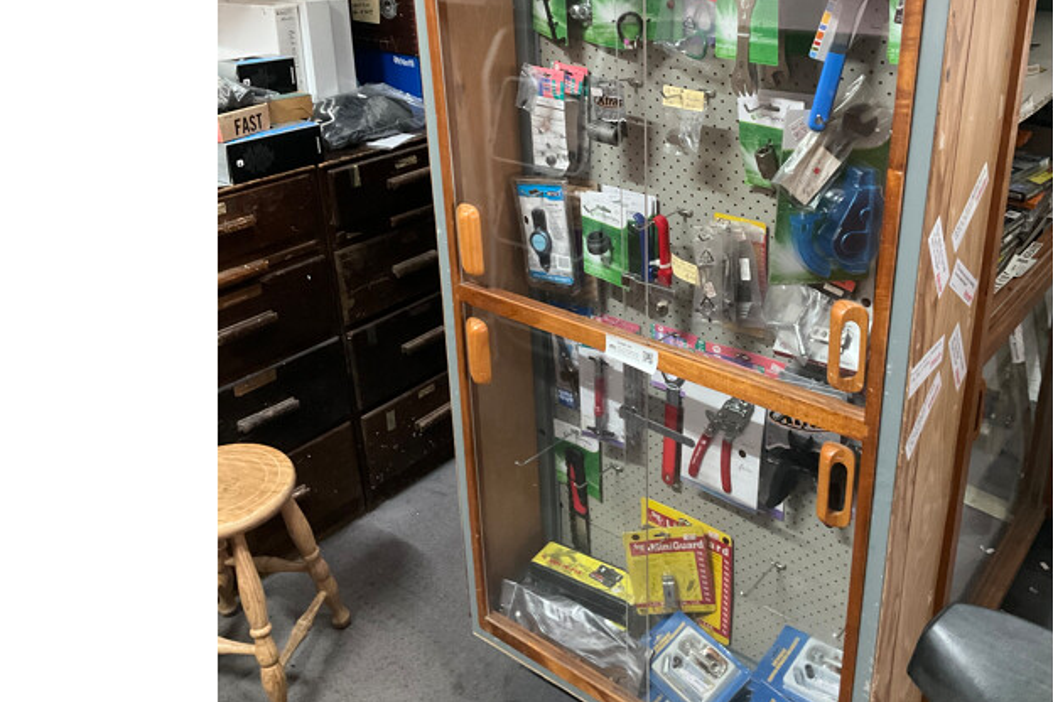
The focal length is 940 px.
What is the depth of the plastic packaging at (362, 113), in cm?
247.3
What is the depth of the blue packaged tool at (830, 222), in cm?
150.2
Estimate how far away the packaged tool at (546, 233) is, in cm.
185.5
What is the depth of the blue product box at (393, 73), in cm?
261.6
